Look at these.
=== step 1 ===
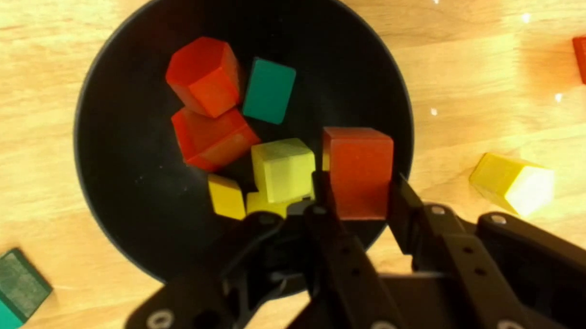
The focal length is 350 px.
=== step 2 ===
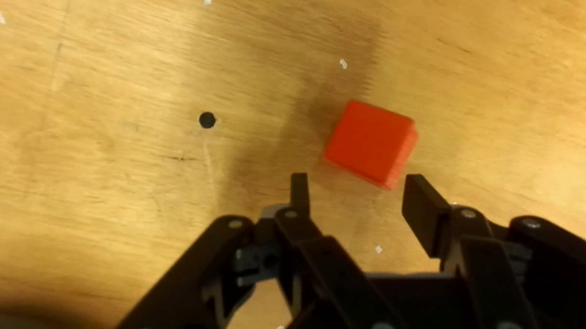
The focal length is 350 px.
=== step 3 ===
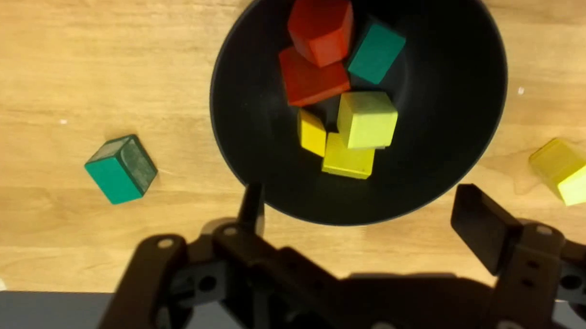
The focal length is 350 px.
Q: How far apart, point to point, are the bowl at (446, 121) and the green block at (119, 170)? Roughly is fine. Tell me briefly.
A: The distance is about 24 cm.
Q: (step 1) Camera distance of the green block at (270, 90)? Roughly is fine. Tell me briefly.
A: The depth is 20 cm.
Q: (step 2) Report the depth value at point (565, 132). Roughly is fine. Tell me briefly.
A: Close to 24 cm.
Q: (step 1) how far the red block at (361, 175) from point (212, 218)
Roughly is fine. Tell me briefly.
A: Roughly 12 cm in a straight line.
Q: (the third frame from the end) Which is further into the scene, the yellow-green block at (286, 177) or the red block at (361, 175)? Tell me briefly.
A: The yellow-green block is more distant.
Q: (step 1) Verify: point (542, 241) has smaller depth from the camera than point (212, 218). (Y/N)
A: Y
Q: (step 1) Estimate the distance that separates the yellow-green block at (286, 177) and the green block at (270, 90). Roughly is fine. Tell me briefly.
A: Around 5 cm, point to point.
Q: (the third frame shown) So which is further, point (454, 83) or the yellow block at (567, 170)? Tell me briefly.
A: The yellow block at (567, 170) is farther.
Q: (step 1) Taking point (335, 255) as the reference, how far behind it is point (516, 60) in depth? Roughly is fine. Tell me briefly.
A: The gap is 17 cm.
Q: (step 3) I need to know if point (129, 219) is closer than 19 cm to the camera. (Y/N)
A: N
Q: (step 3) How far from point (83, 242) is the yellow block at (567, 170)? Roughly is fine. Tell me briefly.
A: Close to 43 cm.
